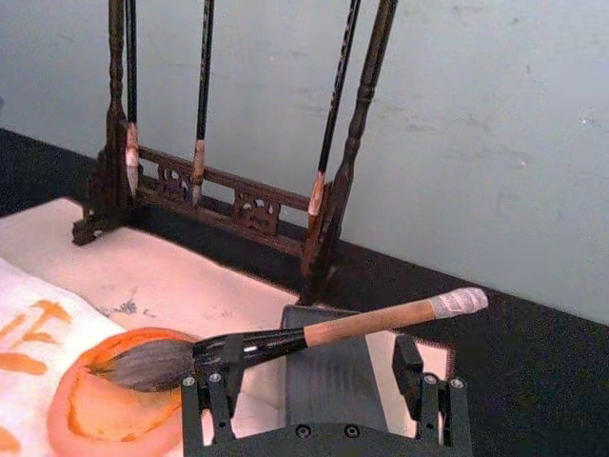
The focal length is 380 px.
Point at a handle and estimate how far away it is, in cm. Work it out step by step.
Position in the image: (468, 300)
Opposite edges: (305, 334), (485, 296)
Size in pixels = √((485 − 305)² + (334 − 296)²) = 184 px
True size ≈ 11.4 cm
Distance = focal length × true size ÷ size in pixels = 380 × 11.4 ÷ 184 = 23.5 cm
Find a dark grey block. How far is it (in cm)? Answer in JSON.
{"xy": [330, 383], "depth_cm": 22.9}
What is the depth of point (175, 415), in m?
0.234
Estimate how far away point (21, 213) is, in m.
0.435
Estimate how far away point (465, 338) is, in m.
0.365
